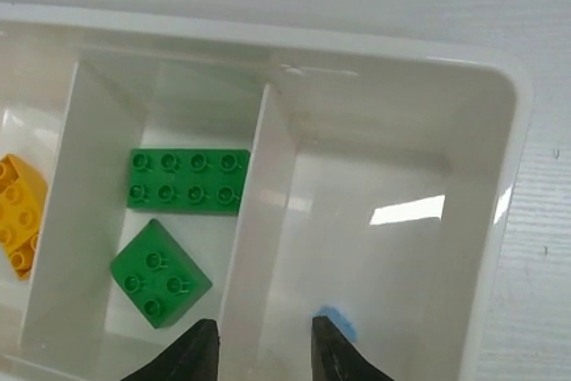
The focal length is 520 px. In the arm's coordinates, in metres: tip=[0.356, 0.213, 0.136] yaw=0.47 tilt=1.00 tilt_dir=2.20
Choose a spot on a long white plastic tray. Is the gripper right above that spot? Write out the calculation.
Long white plastic tray: pixel (487, 114)
Where the gripper would land: (326, 325)
Gap right in the image ≈ 0.068 m
Gap up in the image ≈ 0.069 m
Image right, in the arm's axes = (cos(yaw), sin(yaw)) = (cos(0.47), sin(0.47)) = (0.892, 0.453)
Image up, in the arm's axes = (-sin(yaw), cos(yaw)) = (-0.453, 0.892)
Move = gap right · image right + gap up · image up = 0.068 · (0.892, 0.453) + 0.069 · (-0.453, 0.892) = (0.029, 0.092) m
Goal = tip + move = (0.356, 0.213) + (0.029, 0.092) = (0.385, 0.305) m
Length of the move = √(0.029² + 0.092²) = 0.096 m
Lined up (within 0.02 m)? 0.096 ≥ 0.02, so no
